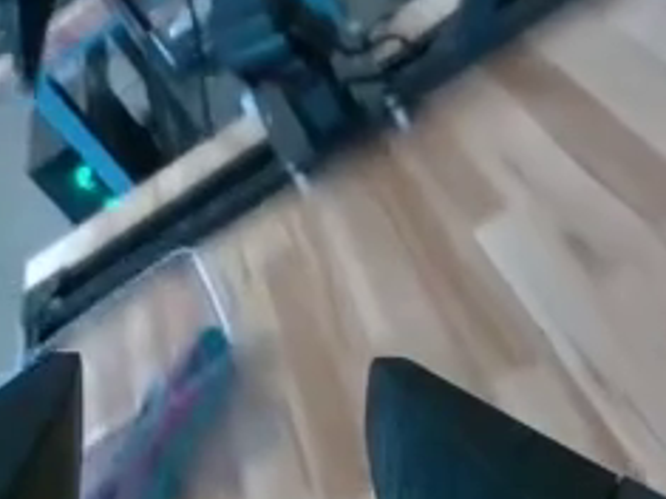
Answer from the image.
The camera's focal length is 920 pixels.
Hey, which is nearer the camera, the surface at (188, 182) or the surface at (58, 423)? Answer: The surface at (58, 423).
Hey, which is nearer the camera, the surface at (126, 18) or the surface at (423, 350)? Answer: The surface at (423, 350).
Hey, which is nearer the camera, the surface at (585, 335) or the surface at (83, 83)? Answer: The surface at (585, 335).
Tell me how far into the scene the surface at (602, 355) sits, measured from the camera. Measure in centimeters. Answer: About 59.1 cm.
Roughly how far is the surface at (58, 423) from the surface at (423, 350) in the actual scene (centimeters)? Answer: About 59.1 cm.
